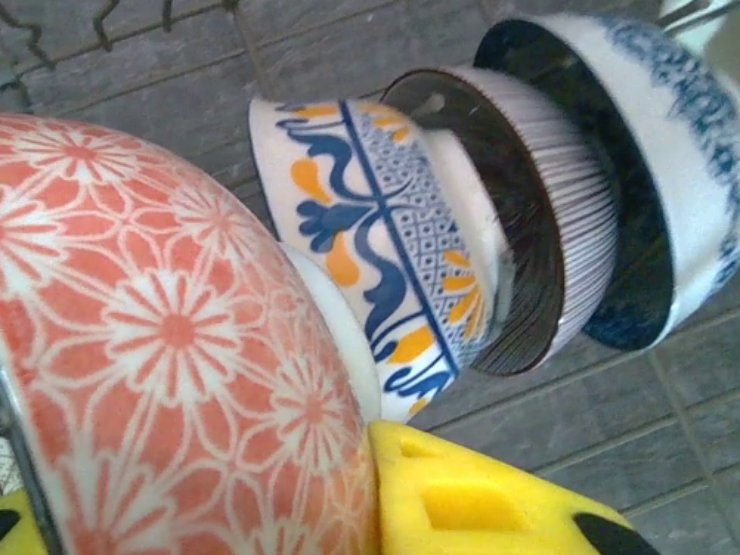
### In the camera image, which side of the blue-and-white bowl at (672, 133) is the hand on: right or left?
left

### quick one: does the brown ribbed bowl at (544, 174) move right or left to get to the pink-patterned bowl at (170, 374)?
left

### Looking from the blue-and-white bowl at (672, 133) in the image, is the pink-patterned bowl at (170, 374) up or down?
down

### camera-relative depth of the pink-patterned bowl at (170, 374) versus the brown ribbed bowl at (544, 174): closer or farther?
closer

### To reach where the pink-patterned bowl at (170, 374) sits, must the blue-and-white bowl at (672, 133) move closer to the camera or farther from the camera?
closer

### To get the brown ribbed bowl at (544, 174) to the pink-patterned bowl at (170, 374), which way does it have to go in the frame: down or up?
down

